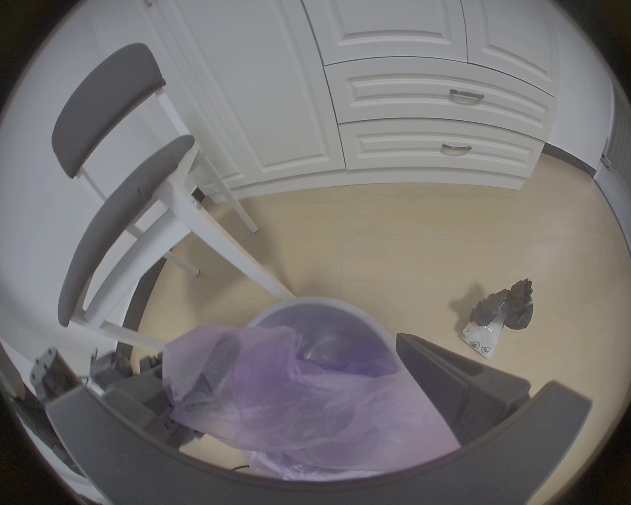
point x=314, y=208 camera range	66 centimetres
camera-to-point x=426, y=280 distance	40 centimetres
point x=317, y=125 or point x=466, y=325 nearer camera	Point x=466, y=325
